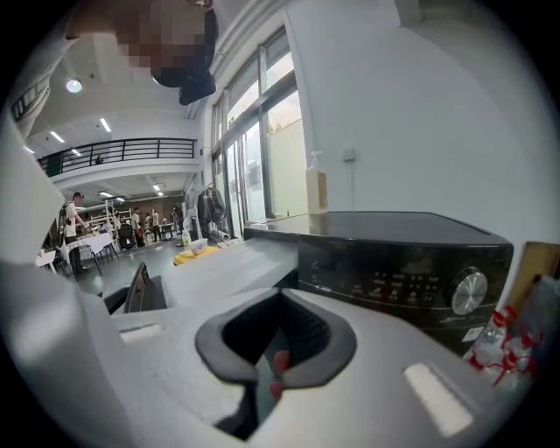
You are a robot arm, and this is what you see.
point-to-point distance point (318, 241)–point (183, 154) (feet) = 19.3
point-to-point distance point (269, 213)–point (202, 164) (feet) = 11.0
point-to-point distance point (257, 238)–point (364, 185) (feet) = 2.7
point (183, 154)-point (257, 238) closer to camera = point (257, 238)
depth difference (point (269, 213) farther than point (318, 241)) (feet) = 5.9
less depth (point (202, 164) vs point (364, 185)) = point (364, 185)
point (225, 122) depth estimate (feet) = 9.2
